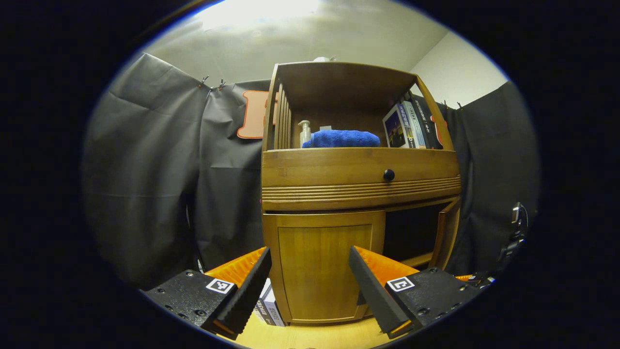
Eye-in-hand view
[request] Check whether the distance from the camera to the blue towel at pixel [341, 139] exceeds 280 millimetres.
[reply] Yes.
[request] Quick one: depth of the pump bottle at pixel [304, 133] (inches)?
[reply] 23 inches.
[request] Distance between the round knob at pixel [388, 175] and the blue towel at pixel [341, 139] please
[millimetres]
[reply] 146 millimetres.
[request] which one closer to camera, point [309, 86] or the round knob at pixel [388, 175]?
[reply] The round knob at pixel [388, 175].
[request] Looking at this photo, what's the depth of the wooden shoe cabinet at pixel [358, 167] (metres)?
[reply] 0.31 metres.
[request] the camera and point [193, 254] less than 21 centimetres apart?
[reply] No.
